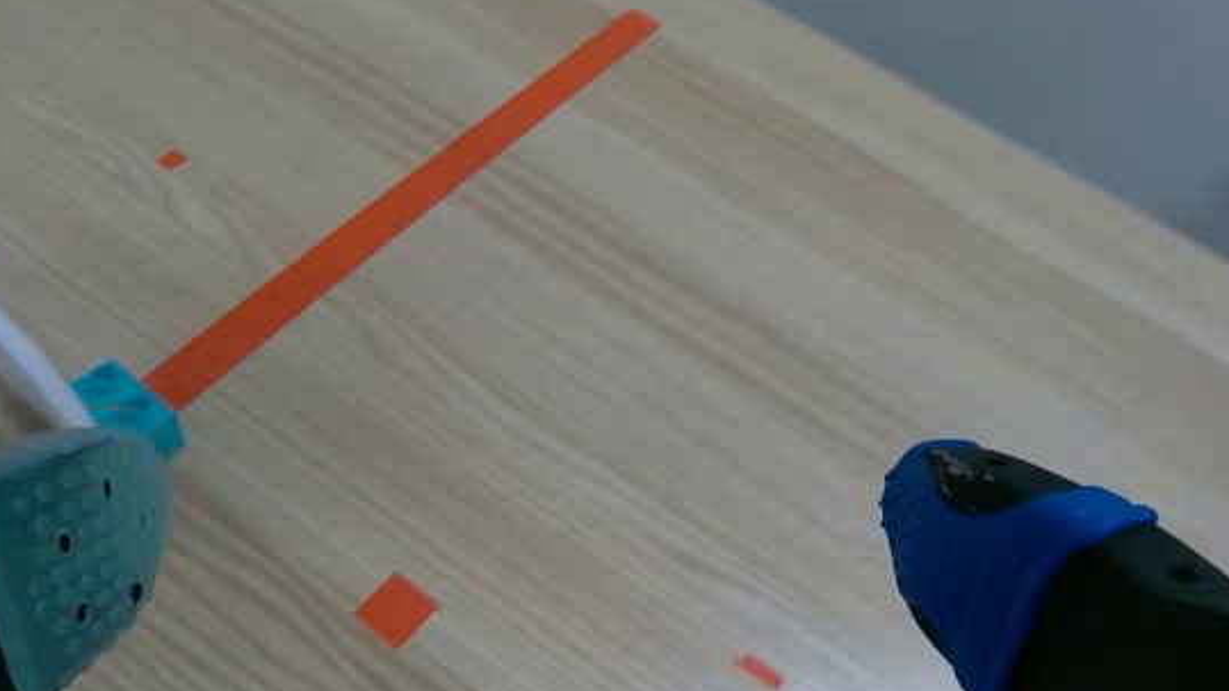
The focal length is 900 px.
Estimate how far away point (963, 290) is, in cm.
40.4
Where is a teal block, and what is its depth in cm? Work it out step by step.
Location: (131, 407)
Opposite edges: (86, 372), (176, 453)
Span in pixels = √((176 − 86)² + (453 − 372)²) = 121 px
Actual span ≈ 3.9 cm
Depth = focal length × actual span ÷ span in pixels = 900 × 3.9 ÷ 121 = 29.0 cm
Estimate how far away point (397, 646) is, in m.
0.278
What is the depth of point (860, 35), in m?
1.137
